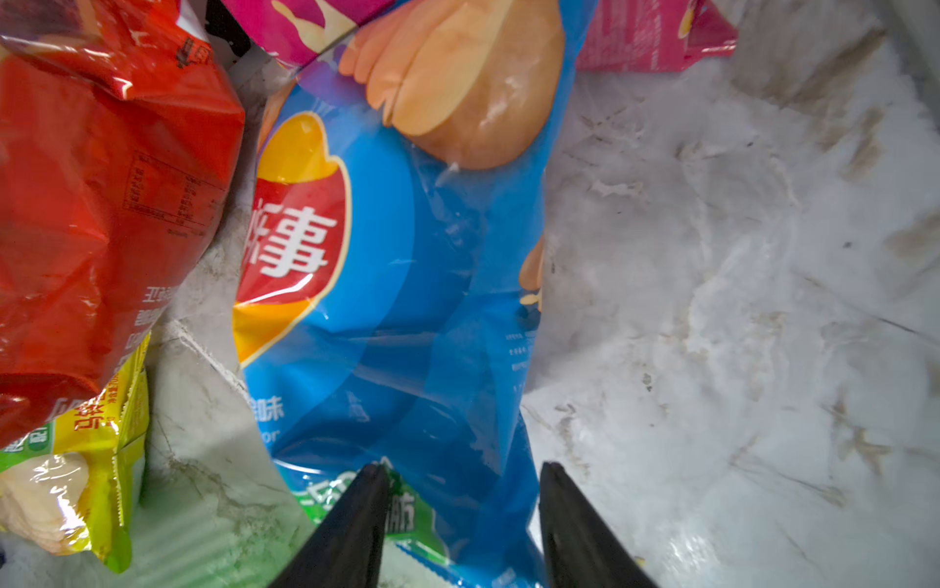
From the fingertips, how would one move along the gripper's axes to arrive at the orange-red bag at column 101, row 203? Left: 152mm / up: 57mm / forward: 74mm
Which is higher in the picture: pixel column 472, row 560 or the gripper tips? The gripper tips
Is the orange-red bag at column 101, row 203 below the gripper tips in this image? No
